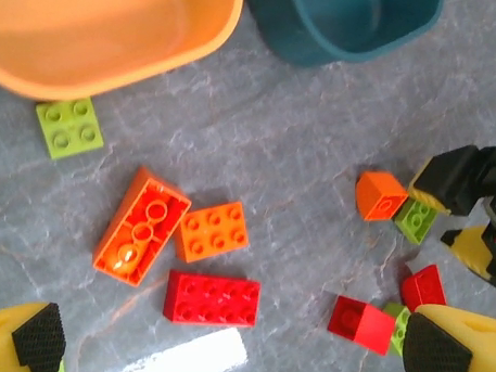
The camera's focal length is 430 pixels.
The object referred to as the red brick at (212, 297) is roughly 6.6 centimetres long.
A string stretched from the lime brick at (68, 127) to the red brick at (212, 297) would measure 14.4 centimetres.
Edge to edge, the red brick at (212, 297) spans 3.2 centimetres.
